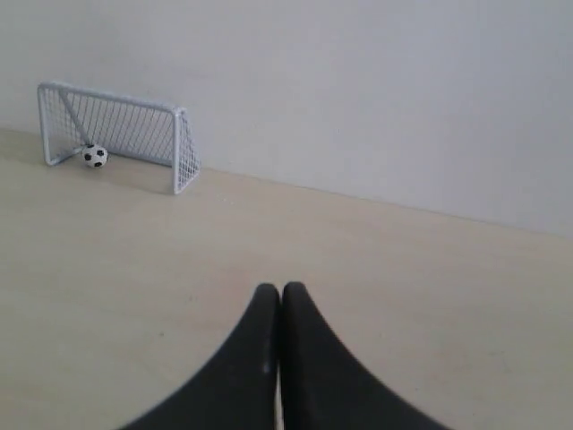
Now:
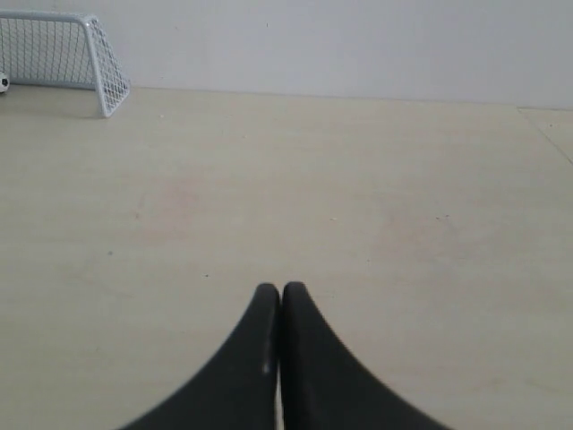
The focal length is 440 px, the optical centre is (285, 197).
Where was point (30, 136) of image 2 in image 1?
[107, 204]
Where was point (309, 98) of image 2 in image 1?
[365, 200]
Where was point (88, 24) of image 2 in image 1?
[177, 115]
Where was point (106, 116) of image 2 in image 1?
[176, 194]
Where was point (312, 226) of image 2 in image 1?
[357, 336]
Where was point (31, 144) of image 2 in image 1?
[106, 212]
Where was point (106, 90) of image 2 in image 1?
[180, 170]
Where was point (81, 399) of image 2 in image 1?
out of view
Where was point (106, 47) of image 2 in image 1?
[188, 134]
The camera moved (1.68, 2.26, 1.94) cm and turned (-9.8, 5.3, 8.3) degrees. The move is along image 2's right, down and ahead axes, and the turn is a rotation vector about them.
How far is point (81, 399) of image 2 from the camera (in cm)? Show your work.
Match in image 1: out of view, so can't triangulate
Estimated depth: about 28.0 cm
